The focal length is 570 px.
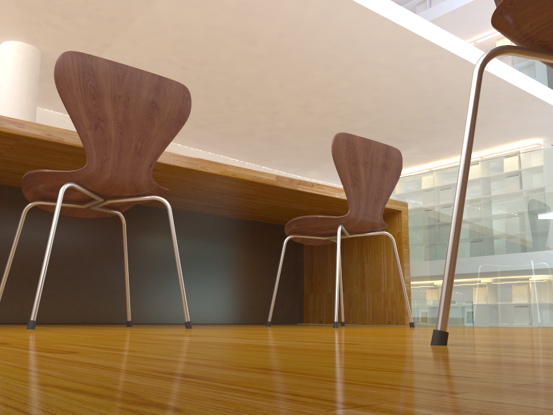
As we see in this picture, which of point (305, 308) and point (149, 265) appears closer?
point (149, 265)

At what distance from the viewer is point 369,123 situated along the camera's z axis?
8334 millimetres

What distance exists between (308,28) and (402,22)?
96cm

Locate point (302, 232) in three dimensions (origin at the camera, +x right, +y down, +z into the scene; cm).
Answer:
(10, 10, 225)

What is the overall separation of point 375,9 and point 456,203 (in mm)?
5418

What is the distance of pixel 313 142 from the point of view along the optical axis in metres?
9.23

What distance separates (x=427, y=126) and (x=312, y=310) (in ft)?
18.8

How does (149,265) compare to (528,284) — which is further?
(149,265)

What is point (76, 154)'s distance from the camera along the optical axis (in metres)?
1.90

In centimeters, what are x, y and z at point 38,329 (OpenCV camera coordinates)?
(-53, 27, 127)

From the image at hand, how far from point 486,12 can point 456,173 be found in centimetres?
722

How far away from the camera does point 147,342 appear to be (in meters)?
0.64

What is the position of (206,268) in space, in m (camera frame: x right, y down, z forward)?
(-0.36, 0.31, 2.90)

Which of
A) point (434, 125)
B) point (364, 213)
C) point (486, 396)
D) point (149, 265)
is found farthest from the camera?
point (434, 125)

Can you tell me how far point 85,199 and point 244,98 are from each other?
20.6 feet

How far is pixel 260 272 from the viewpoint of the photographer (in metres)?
3.12

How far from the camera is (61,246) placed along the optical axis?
246 cm

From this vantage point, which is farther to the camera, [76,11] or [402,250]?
[76,11]

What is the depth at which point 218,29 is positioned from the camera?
611cm

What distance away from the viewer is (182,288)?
155 centimetres

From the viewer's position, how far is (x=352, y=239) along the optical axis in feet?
10.0

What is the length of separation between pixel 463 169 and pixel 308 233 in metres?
1.60

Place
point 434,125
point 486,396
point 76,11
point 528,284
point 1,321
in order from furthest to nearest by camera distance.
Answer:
1. point 434,125
2. point 76,11
3. point 528,284
4. point 1,321
5. point 486,396
